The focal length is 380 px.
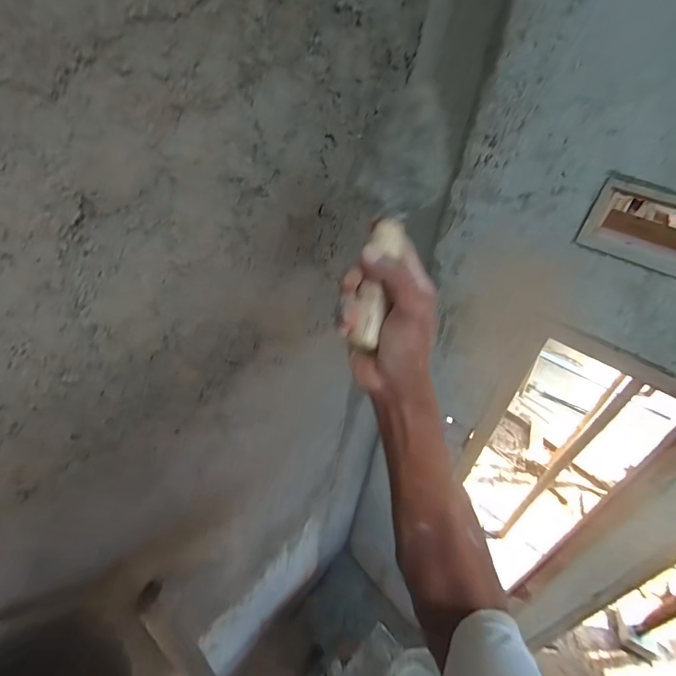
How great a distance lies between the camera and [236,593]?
4.478 ft

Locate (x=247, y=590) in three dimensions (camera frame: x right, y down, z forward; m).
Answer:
(-0.337, 0.934, 1.453)

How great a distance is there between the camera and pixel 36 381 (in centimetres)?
43.2

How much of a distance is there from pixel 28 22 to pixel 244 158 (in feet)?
0.777

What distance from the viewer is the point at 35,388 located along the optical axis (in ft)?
1.427

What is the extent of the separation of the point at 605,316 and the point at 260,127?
3.039ft

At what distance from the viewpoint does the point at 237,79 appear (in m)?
0.431

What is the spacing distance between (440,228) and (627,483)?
3.236 ft

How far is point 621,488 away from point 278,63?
149.6cm

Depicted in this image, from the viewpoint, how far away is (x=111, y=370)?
0.494 meters

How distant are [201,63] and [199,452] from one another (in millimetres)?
618

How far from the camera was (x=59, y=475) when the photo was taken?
21.10 inches

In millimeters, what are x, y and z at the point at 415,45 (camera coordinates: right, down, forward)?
(134, -515, 635)

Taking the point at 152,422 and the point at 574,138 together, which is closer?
the point at 152,422

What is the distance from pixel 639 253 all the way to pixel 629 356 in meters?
0.255

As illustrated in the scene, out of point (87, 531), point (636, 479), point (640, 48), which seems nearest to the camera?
point (87, 531)

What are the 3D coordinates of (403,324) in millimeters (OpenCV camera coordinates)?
(53, -12, 311)

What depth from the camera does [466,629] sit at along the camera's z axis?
1.151 feet

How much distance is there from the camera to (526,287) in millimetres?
1021

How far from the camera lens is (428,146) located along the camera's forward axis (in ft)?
1.207

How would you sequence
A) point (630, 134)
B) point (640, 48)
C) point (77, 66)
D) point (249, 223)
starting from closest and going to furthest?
point (77, 66) < point (249, 223) < point (640, 48) < point (630, 134)

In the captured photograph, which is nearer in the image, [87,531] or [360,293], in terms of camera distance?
[360,293]

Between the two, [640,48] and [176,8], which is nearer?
[176,8]
